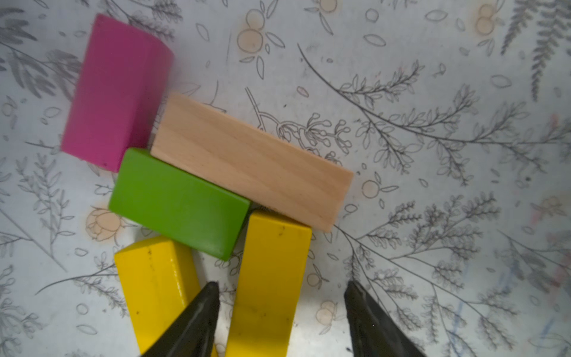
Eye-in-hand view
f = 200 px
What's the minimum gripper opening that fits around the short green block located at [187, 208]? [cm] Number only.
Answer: 3.0
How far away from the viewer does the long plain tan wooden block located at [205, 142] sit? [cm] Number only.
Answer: 9.2
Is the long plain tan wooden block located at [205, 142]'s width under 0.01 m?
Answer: No
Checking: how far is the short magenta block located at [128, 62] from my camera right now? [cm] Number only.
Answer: 8.9
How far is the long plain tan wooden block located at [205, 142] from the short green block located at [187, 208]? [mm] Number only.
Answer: 31
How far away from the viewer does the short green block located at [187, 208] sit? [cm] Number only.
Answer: 9.4
